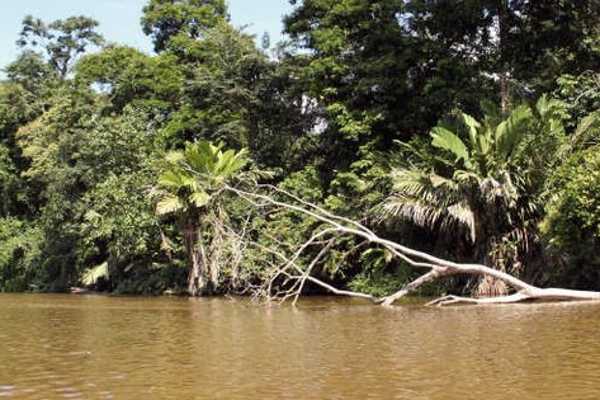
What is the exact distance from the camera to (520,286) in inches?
603

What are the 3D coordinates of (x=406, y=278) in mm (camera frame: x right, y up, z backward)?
(2785, -2047, -19447)

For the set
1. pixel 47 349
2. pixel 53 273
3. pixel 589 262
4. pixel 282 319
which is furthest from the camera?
pixel 53 273

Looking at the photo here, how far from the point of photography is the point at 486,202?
18.0 m

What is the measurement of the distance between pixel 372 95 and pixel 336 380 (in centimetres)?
1752

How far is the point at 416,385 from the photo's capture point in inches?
231

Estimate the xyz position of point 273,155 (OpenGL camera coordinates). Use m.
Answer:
(-0.99, 1.65, -27.47)

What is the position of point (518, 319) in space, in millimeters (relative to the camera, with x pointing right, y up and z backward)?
(3269, -1782, -11155)

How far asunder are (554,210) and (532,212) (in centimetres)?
184

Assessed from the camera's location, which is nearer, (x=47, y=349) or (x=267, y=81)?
(x=47, y=349)

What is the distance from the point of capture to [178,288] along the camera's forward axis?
25.5 m

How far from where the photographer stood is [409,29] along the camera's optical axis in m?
23.2

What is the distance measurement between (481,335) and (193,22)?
110 ft

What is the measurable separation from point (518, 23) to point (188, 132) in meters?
13.9

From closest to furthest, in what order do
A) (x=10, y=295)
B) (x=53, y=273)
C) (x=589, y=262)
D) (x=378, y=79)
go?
(x=589, y=262), (x=378, y=79), (x=10, y=295), (x=53, y=273)

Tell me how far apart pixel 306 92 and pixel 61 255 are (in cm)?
1430

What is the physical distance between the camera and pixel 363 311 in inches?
561

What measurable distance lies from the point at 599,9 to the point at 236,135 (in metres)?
13.5

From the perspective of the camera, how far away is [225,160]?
2261 cm

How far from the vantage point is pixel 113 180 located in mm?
26724

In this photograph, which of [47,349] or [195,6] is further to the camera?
[195,6]

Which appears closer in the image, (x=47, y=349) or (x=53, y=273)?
(x=47, y=349)

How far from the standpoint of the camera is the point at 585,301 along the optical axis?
14.7m
